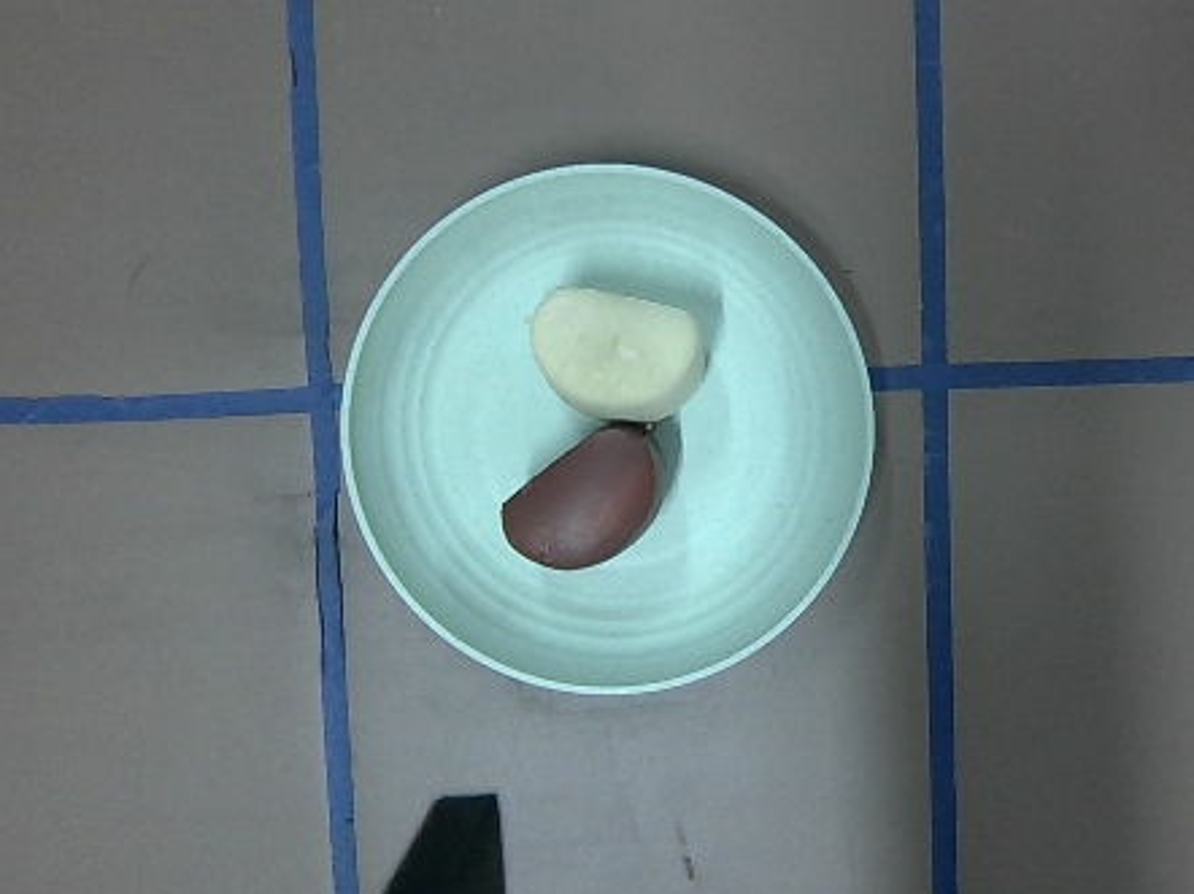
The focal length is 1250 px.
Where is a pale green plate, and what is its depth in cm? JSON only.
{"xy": [790, 449], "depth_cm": 49.1}
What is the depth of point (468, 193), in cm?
49.1
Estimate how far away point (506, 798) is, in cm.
50.4
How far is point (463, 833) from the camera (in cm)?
13.5
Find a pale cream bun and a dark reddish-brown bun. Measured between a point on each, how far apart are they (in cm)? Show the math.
Pale cream bun: pixel (619, 349), depth ≈ 44.9 cm
Dark reddish-brown bun: pixel (582, 498), depth ≈ 45.1 cm
Offset across the image ≈ 5.5 cm
Depth offset = 45.1 − 44.9 = 0.2 cm
Distance = √(offset across the image² + depth offset²) = √(5.5² + 0.2²) = 5.5 cm
